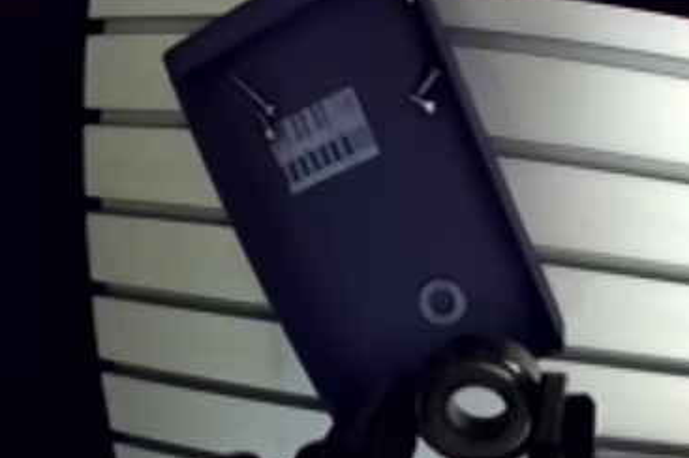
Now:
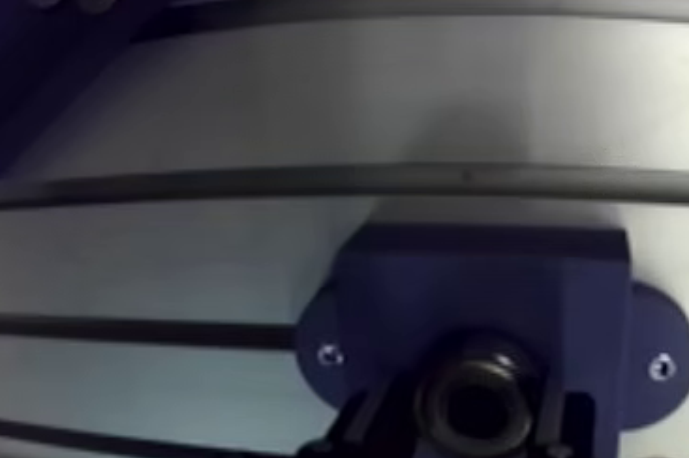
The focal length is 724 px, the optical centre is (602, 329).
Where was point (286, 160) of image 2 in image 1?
hidden
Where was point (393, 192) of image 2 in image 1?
[630, 449]
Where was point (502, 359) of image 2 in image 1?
moved
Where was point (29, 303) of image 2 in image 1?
out of view
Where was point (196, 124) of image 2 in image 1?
hidden
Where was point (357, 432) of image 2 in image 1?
on the gripper
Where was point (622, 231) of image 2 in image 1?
out of view
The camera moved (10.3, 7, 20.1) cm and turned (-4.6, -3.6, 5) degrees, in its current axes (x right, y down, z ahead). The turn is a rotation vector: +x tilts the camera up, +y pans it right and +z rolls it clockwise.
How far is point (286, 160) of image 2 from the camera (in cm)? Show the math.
Match in image 1: hidden, so can't triangulate
Depth by eye ≈ 18.6 cm
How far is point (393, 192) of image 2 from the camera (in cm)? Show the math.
Match in image 1: (630, 449)
Lens distortion: too large to triangulate
Depth by eye ≈ 19.4 cm
